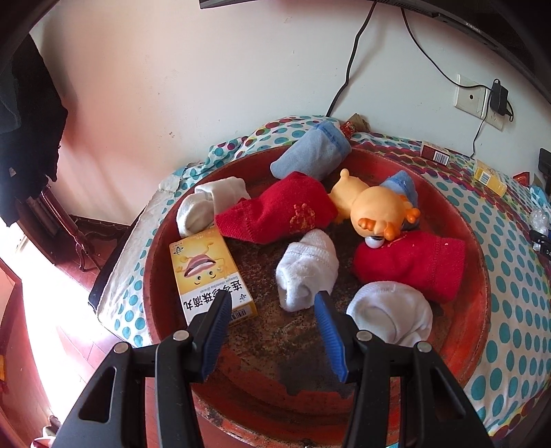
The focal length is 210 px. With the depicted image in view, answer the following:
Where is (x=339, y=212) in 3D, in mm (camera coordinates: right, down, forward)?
(61, -24, 183)

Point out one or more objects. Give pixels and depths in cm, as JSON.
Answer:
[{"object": "yellow medicine box", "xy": [209, 272], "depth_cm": 15.8}, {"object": "round red tray", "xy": [261, 410], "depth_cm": 11.0}, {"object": "orange rubber toy", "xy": [375, 210], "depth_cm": 14.7}, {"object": "light blue sock", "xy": [310, 155], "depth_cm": 22.6}]

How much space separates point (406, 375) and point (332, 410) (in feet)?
0.269

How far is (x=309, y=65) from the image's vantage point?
32.1 cm

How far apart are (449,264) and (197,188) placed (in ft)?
0.780

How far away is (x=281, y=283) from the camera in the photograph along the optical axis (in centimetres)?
15.4

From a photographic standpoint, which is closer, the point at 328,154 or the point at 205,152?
the point at 328,154

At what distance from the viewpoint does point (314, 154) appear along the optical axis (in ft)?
0.741

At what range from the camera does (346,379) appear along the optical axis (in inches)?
2.38

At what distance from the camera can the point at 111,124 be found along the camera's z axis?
1.713 feet

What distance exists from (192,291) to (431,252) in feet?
0.605

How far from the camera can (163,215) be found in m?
0.496

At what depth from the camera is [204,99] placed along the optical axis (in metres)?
0.428

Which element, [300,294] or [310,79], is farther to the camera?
[310,79]

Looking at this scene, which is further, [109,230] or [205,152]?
[109,230]

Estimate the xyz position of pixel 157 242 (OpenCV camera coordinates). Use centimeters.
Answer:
(-10.4, 0.4, 17.3)

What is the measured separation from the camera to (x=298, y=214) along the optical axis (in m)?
0.168

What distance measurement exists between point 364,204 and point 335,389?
0.464ft
